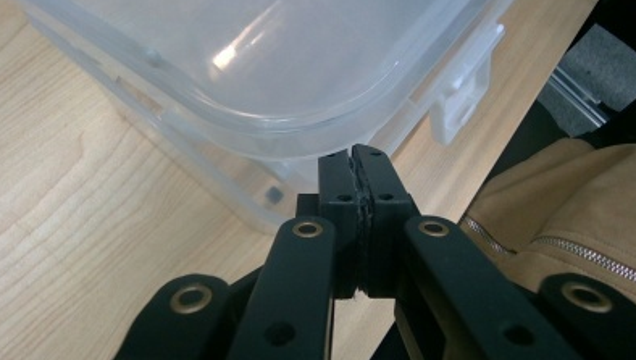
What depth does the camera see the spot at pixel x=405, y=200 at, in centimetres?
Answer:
roughly 8.5cm
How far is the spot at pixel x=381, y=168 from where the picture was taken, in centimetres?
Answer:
roughly 10.2cm
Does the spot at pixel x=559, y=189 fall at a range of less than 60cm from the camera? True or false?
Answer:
true
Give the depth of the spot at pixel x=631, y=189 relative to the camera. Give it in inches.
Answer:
roughly 10.4in
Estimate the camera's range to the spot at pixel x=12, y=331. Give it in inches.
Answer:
roughly 8.2in
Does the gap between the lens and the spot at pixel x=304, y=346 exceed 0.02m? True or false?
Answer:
true
